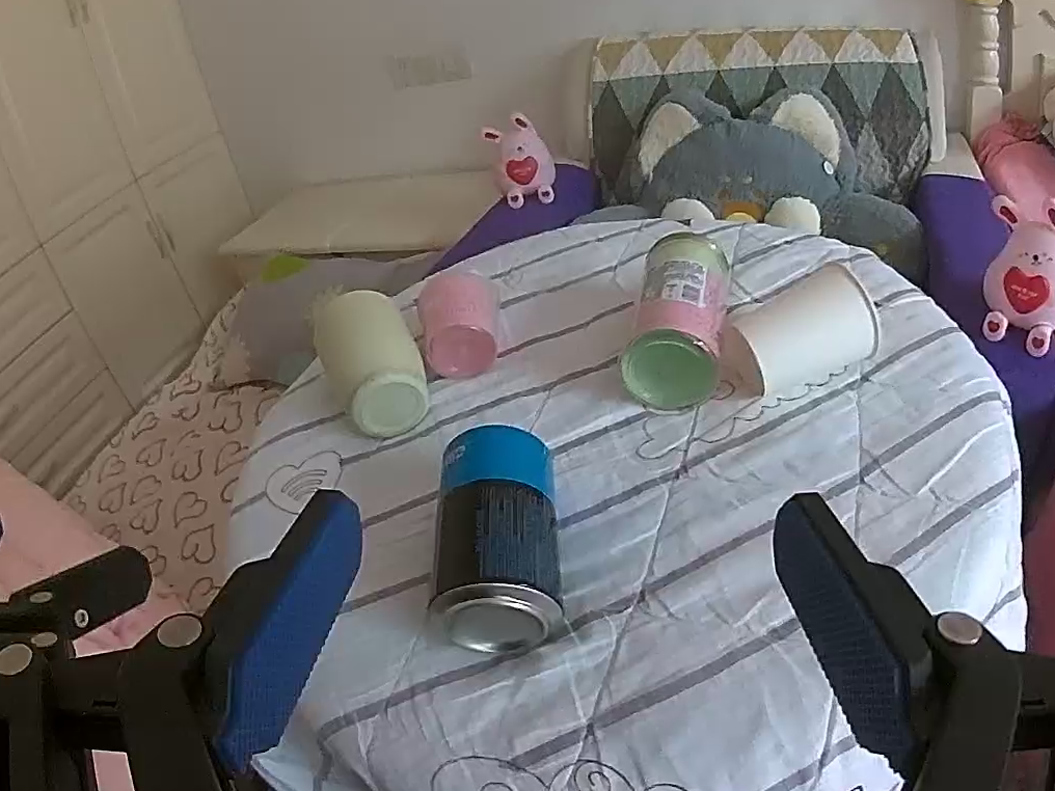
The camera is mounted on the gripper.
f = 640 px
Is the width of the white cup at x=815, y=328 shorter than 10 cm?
yep
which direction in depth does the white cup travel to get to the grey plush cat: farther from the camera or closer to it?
farther
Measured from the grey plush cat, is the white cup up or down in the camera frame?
down
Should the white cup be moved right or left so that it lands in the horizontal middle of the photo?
left
